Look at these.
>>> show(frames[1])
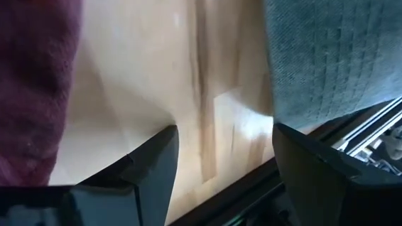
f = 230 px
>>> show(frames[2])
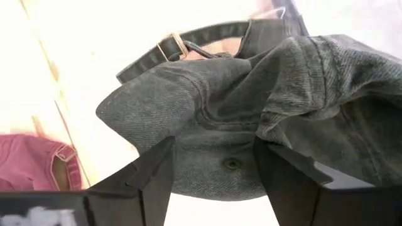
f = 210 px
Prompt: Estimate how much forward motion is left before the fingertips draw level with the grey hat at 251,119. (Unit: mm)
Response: 15 mm

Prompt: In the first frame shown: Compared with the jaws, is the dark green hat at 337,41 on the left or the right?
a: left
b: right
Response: b

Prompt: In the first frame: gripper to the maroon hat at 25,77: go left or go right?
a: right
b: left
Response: b

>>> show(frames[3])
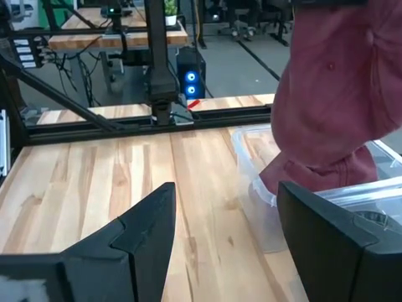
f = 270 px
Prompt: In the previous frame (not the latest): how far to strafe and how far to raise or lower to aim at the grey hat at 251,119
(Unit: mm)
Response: 19 mm to the right, then 9 mm up

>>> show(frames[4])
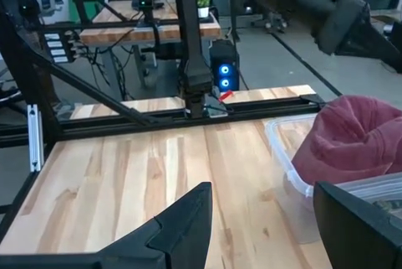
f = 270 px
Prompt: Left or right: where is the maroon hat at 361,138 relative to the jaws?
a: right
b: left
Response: a

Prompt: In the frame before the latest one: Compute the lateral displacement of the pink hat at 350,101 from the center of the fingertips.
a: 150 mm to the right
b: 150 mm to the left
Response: a

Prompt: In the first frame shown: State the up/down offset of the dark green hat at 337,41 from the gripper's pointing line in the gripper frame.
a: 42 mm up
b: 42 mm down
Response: a

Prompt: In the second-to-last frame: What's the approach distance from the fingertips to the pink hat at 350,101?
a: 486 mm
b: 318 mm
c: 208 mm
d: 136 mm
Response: c

